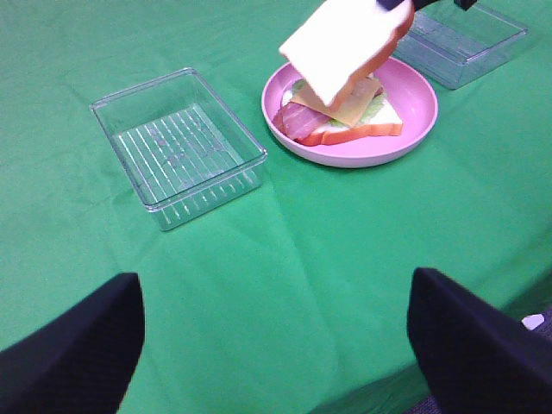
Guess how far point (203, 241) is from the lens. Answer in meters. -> about 0.428 m
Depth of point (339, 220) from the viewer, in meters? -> about 0.440 m
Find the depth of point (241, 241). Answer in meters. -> about 0.426 m
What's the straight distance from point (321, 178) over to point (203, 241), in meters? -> about 0.149 m
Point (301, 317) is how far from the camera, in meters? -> about 0.373 m
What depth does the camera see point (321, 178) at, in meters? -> about 0.478 m
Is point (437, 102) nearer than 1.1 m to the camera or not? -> yes
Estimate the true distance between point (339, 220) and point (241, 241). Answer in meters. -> about 0.104 m
